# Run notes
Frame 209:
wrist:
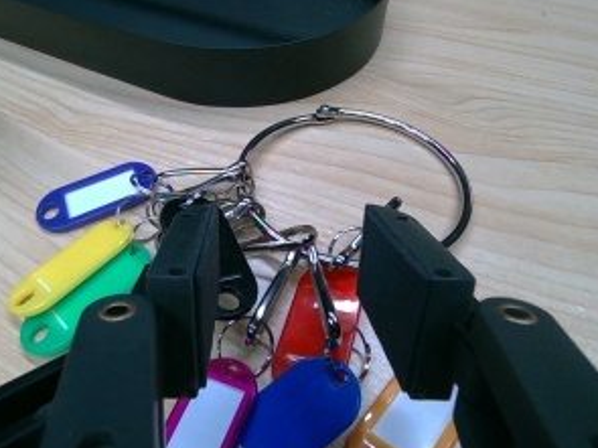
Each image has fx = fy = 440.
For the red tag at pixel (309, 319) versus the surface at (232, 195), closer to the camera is the red tag at pixel (309, 319).
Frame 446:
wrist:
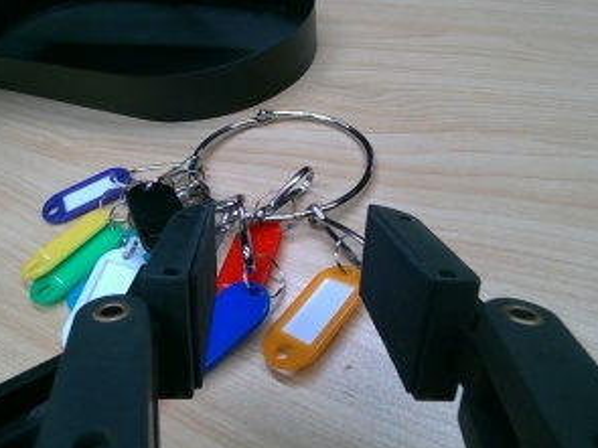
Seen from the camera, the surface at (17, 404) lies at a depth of 6.1 centimeters.
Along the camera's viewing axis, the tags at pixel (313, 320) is 15.5 centimeters out.
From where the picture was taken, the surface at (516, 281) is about 16.8 centimeters away.
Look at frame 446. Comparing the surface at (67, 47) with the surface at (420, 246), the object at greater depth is the surface at (67, 47).
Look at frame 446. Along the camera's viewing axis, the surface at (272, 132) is 23.6 centimeters out.
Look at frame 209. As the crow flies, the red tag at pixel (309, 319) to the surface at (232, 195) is 5.4 centimeters.
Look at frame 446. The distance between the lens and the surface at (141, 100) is 24.3 centimeters.
